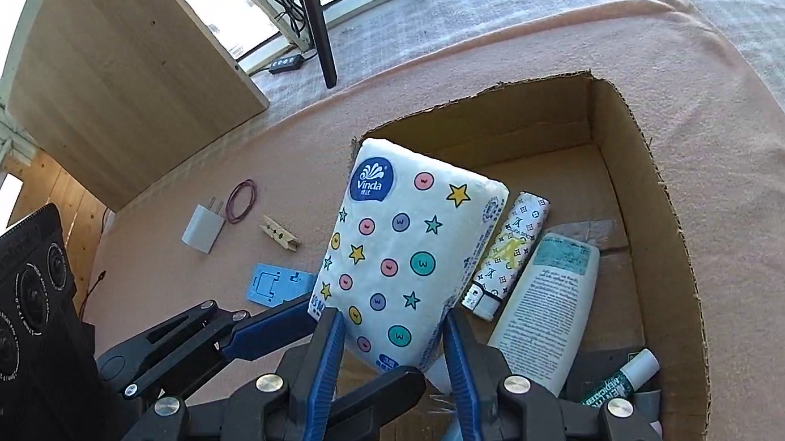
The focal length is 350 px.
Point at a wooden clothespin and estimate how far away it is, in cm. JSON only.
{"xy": [269, 226], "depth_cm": 32.2}
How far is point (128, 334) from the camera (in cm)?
41.9
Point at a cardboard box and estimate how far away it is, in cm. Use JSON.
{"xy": [564, 140], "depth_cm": 21.5}
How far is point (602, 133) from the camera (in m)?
0.190
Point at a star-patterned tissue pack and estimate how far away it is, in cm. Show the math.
Location: (417, 219)
Edge pixels: (365, 361), (438, 160)
Size in the image = sqrt((438 - 365)^2 + (361 - 160)^2) = 214 px
Real size ≈ 7.2 cm
Depth = focal length * real size / size in the image = 350 * 7.2 / 214 = 11.8 cm
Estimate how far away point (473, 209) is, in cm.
10.2
